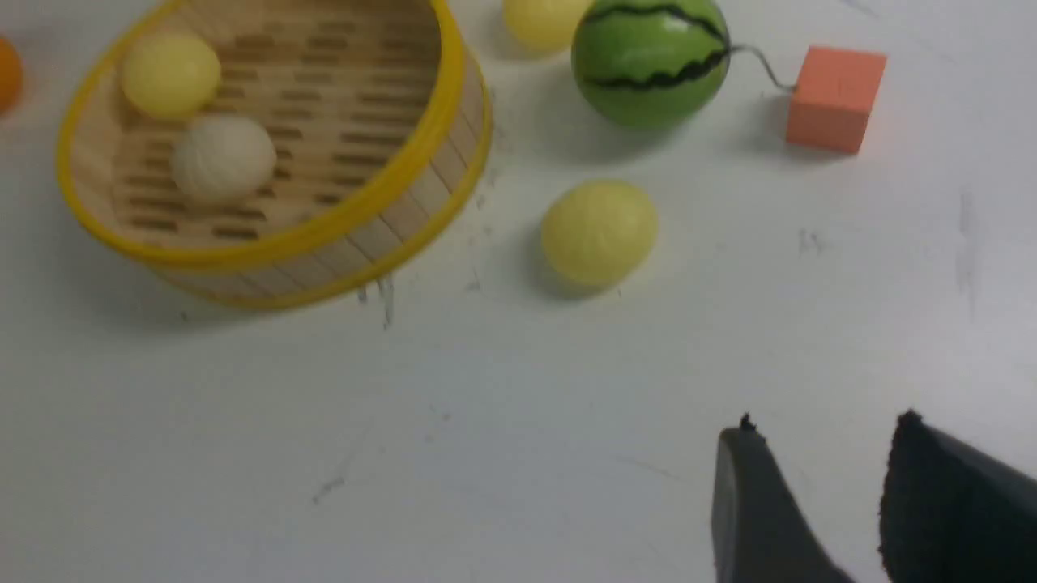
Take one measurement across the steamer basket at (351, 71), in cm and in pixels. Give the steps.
Real size ≈ 22.5 cm
Opposite edges: (57, 154), (487, 154)
Size in pixels = 487 - 57 = 430 px
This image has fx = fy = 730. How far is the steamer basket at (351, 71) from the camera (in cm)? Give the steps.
Distance = focal length * real size / size in pixels = 730 * 22.5 / 430 = 38.2 cm
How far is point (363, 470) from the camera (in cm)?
34.1
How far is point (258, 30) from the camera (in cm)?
44.3
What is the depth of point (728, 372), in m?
0.321
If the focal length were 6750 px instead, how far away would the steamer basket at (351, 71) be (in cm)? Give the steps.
Distance = focal length * real size / size in pixels = 6750 * 22.5 / 430 = 353.2 cm
